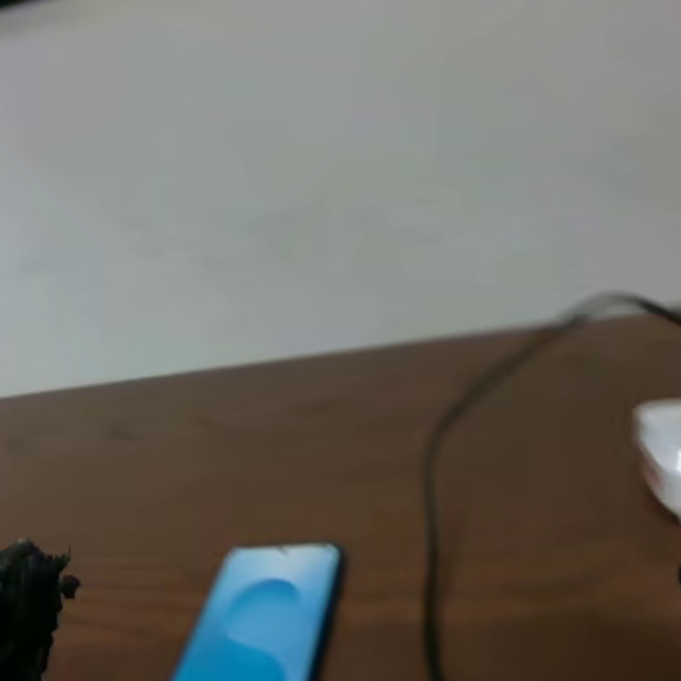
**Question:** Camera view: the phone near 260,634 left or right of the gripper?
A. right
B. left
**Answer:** B

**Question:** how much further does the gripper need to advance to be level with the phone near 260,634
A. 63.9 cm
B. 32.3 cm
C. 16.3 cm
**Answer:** C

